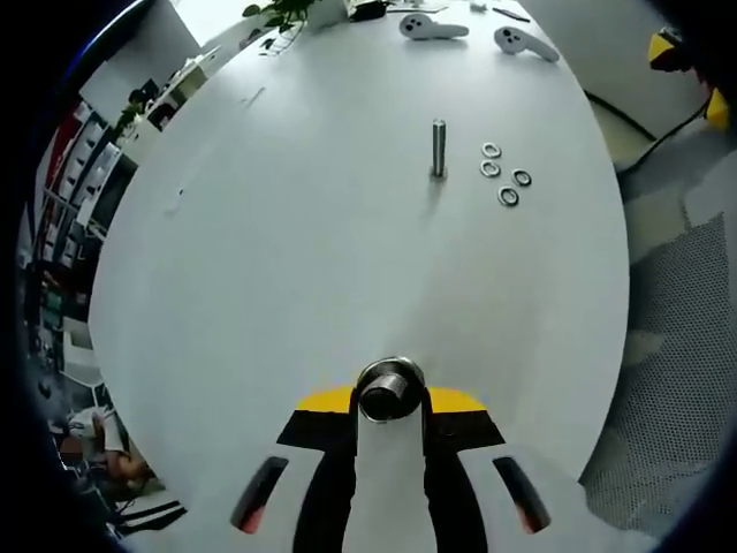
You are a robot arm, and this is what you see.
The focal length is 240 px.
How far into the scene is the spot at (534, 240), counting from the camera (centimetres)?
16.6cm
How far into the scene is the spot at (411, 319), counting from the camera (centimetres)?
16.7cm
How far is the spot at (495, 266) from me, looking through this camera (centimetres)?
16.6cm
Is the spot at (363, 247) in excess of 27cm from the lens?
no
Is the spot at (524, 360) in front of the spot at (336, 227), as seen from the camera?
yes
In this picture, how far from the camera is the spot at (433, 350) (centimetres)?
15.9cm
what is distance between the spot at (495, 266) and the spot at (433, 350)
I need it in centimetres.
7.6cm
